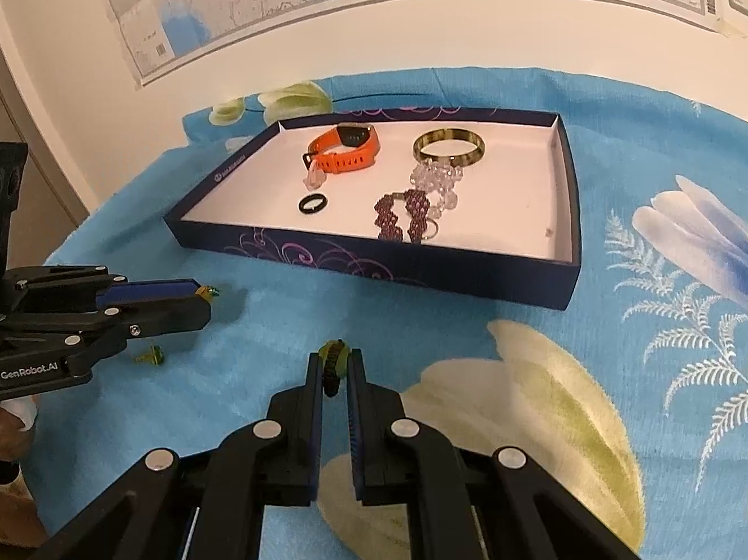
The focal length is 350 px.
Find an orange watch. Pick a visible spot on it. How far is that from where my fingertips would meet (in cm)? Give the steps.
Where the fingertips would meet: pixel (334, 373), depth ≈ 12.9 cm
Orange watch: pixel (356, 136), depth ≈ 30.8 cm
Forward = object depth - fingertip depth = 30.8 - 12.9 = 17.9 cm
Right of the fingertips ≈ 2.2 cm
Down from the fingertips ≈ -17.1 cm
Distance = √(forward² + right² + down²) = √(17.9² + 2.2² + (-17.1)²) = 24.9 cm
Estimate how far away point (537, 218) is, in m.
0.189
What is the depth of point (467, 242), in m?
0.192
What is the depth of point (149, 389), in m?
0.182
